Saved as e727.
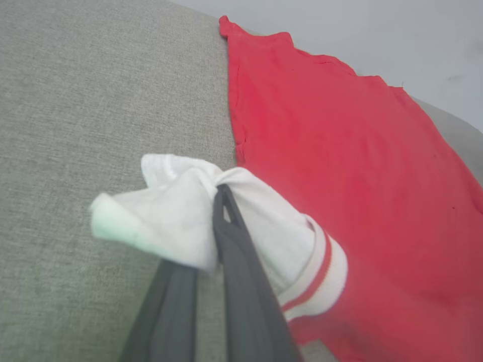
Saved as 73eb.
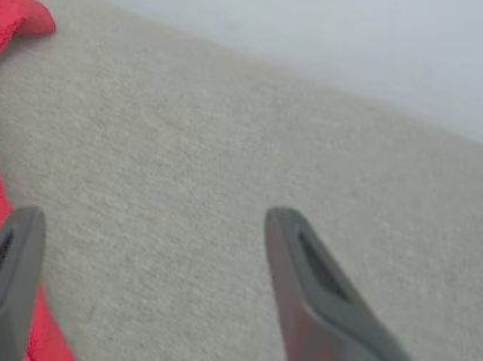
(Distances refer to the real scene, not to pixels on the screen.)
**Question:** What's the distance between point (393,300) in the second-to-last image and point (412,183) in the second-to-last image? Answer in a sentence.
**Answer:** Taking depth into account, point (393,300) in the second-to-last image and point (412,183) in the second-to-last image are 145 mm apart.

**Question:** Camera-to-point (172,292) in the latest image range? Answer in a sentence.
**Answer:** The camera sees point (172,292) in the latest image at a depth of 258 mm.

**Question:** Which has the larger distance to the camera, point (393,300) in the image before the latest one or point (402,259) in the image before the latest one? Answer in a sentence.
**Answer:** Comparing point (393,300) in the image before the latest one with point (402,259) in the image before the latest one, the object at greater depth is point (402,259) in the image before the latest one.

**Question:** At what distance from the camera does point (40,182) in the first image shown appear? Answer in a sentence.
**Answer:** Relative to the camera, point (40,182) in the first image shown sits at a depth of 127 mm.

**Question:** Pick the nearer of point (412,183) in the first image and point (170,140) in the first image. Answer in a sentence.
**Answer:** Out of point (412,183) in the first image and point (170,140) in the first image, closest to the camera is point (170,140) in the first image.

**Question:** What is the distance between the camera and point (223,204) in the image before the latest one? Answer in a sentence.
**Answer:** Seen from the camera, point (223,204) in the image before the latest one lies at a depth of 90 mm.

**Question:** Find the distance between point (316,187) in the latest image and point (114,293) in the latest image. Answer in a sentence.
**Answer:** The distance of point (316,187) in the latest image from point (114,293) in the latest image is about 139 mm.

